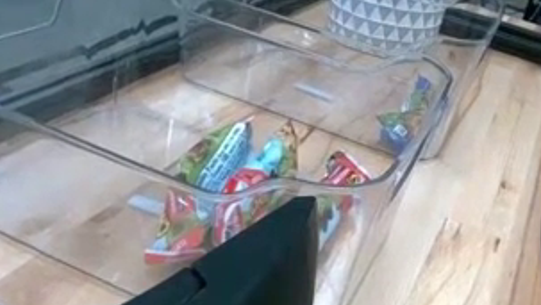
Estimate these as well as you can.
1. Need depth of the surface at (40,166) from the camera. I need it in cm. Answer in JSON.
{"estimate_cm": 32.7}
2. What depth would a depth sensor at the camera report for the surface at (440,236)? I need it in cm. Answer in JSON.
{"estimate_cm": 36.6}
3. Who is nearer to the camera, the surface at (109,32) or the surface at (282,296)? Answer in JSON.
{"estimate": "surface at (282,296)"}
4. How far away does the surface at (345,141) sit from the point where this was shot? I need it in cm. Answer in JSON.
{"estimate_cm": 45.5}
